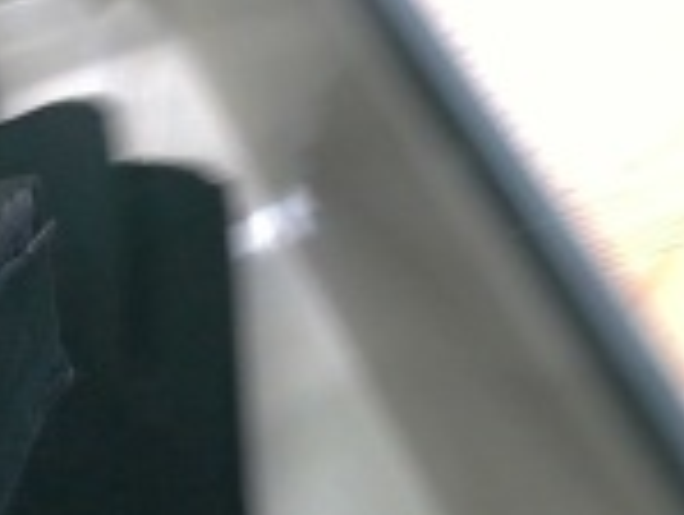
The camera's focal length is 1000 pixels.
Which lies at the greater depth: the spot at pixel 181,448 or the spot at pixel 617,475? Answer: The spot at pixel 181,448
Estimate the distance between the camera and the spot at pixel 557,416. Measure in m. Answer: About 0.14 metres
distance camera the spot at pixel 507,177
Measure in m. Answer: About 0.13 metres
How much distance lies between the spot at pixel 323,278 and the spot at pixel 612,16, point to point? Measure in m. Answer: About 0.11 metres
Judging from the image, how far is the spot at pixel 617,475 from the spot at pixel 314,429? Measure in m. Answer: About 0.08 metres
